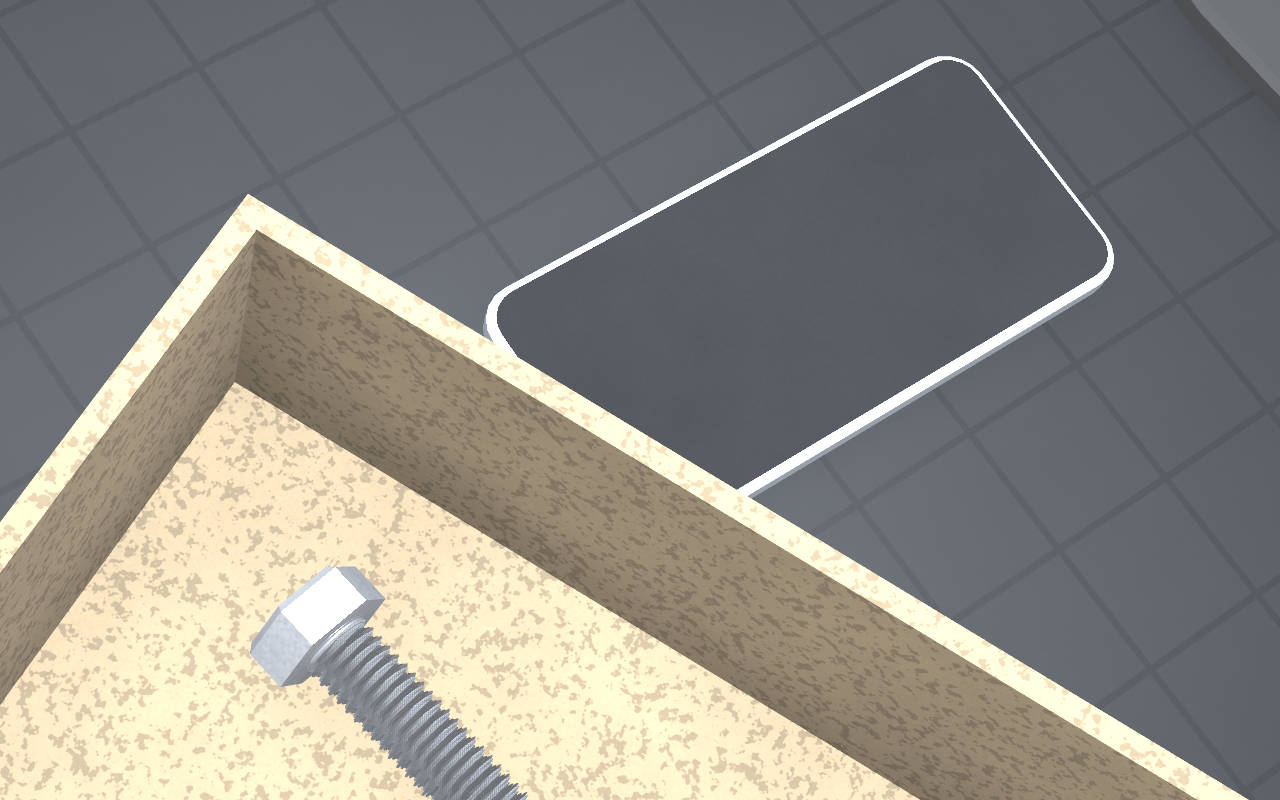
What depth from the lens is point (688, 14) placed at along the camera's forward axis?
647mm

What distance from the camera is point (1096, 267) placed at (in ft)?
2.07

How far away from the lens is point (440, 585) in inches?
22.57

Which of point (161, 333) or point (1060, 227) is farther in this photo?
point (1060, 227)

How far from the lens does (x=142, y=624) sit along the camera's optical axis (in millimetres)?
557

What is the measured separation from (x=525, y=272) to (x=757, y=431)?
2.53 inches

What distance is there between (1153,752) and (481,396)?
0.476 ft

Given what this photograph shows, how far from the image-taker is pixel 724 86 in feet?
2.10

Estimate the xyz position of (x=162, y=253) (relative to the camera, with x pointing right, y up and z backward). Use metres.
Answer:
(-0.105, 0.032, -0.595)

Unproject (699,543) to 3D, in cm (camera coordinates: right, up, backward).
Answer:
(1.2, -2.8, -52.9)

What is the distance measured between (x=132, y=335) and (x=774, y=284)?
143mm

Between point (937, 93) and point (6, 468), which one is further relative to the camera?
point (937, 93)

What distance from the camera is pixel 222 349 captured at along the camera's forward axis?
1.809 ft

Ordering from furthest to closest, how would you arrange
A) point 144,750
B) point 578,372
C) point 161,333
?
point 578,372
point 144,750
point 161,333

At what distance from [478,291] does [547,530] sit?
0.230 ft

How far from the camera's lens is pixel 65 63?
1.998ft

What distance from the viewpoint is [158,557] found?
56.4 cm

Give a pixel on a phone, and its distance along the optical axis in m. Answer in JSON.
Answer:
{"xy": [815, 280], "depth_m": 0.615}
